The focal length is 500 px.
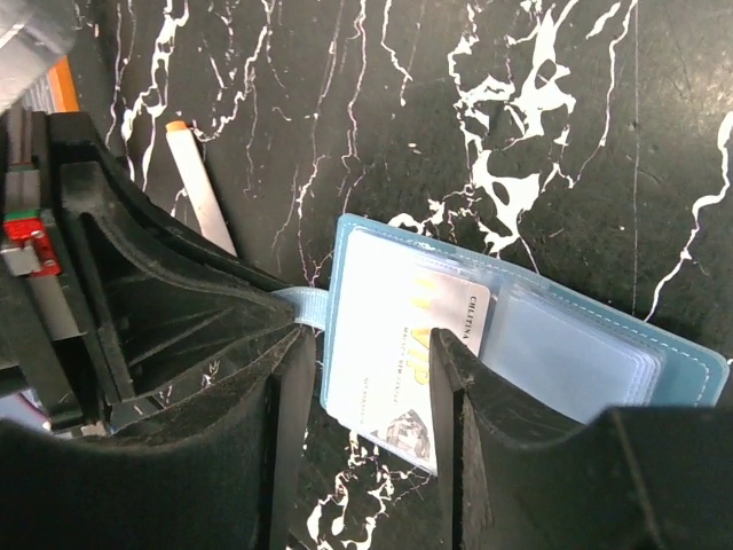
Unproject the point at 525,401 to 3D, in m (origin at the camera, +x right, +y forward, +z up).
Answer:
(0.028, 0.086, -0.022)

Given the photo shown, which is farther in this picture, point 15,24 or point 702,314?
point 702,314

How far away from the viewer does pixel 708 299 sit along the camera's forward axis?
0.485 feet

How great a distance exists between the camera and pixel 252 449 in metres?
0.084

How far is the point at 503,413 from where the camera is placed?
8.0 cm

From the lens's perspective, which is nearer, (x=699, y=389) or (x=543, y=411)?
(x=543, y=411)

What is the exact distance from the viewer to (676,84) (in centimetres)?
14.3

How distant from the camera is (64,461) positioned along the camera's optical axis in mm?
42

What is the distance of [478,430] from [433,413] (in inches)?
2.55

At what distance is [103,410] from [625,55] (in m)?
0.222

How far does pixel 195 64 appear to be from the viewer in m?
0.276

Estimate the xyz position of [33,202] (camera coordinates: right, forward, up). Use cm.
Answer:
(-9.1, 14.1, 2.0)

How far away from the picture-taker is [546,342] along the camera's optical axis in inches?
6.70

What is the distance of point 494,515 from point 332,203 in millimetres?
188

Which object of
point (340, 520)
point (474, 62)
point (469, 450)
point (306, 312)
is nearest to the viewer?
point (469, 450)

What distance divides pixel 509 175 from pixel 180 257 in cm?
12.6

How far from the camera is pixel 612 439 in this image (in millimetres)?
35

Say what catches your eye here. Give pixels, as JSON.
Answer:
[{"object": "empty clear pockets", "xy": [585, 356]}]
